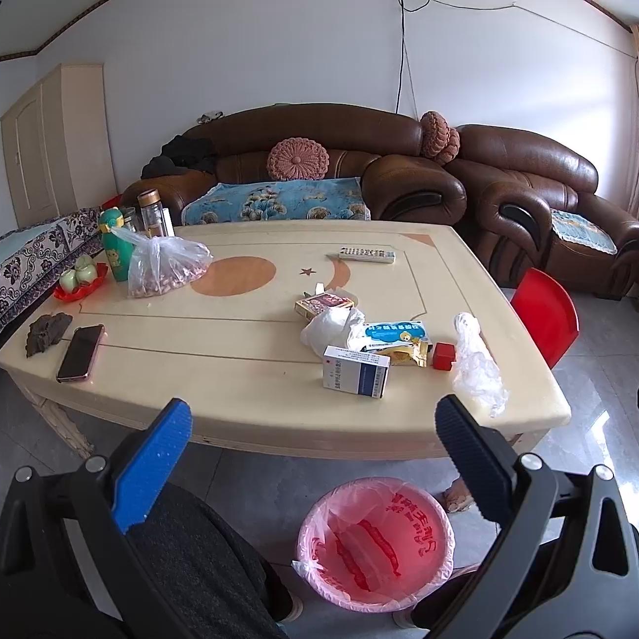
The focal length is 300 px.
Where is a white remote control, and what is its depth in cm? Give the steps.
Pixel: (379, 256)
Endpoints: (339, 252), (395, 257)
Apparent span = sqrt((395 - 339)^2 + (257 - 252)^2) = 56 px
Physical span ≈ 13.9 cm
Distance = focal length * physical span / apparent span = 300 * 13.9 / 56 = 74.5 cm
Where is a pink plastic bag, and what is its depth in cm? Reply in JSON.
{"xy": [377, 542], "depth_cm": 56.6}
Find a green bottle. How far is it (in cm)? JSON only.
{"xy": [117, 249], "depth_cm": 65.6}
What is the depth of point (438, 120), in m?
1.54
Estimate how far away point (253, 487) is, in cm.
73.2
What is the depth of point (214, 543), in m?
0.27
